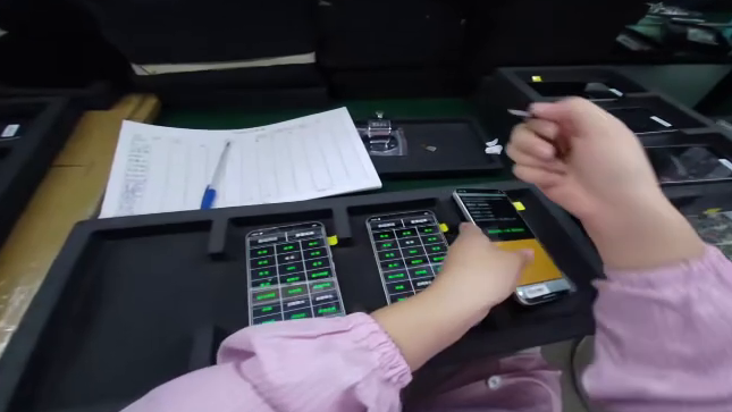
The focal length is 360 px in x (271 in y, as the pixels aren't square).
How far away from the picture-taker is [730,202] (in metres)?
0.331

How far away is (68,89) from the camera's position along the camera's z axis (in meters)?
0.506

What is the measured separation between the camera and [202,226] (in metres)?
0.386

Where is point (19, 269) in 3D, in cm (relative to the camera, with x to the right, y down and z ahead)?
(-30.0, 7.2, 36.2)

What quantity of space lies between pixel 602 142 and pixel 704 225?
229mm

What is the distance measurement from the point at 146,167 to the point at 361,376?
0.422m

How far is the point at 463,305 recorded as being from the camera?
221 mm

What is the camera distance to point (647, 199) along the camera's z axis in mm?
191

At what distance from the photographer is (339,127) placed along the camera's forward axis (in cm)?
50.0

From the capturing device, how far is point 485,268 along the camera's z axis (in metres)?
0.239

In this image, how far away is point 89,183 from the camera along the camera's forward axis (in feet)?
1.438

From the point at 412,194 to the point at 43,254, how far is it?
0.349m

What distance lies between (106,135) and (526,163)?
20.82 inches

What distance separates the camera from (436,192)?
0.407 m

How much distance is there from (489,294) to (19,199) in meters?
0.467

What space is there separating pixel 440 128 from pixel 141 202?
409mm

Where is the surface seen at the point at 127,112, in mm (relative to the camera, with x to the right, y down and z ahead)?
(-330, -175, 545)

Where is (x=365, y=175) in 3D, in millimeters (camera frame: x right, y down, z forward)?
(1, -49, 432)
